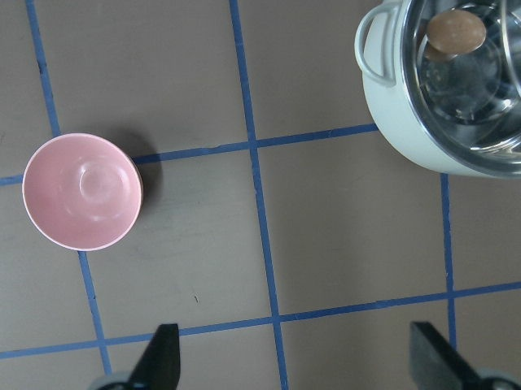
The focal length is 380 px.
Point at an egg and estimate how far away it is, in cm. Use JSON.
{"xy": [457, 32], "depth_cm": 39.4}
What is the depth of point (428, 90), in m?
0.435
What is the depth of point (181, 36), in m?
0.454
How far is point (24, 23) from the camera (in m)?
0.449
